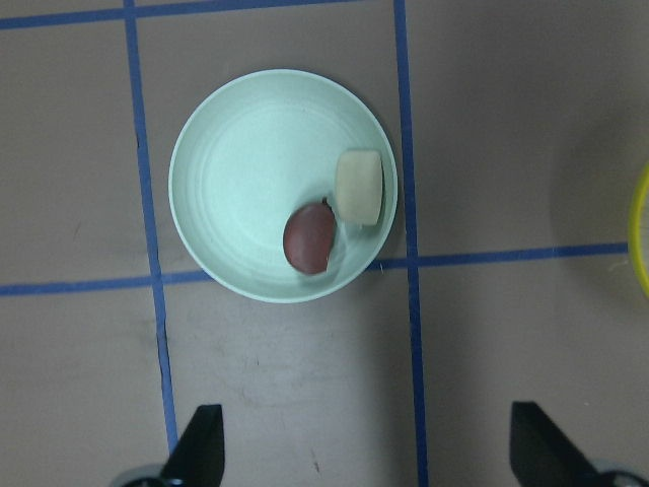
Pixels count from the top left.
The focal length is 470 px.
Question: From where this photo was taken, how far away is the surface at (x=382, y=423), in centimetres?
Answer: 45.8 cm.

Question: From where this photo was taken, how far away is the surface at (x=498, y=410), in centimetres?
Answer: 45.4 cm.

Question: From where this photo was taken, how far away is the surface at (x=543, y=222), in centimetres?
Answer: 43.3 cm.

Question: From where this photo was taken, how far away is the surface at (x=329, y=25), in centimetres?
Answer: 41.8 cm.

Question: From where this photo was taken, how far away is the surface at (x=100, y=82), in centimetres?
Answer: 42.7 cm.

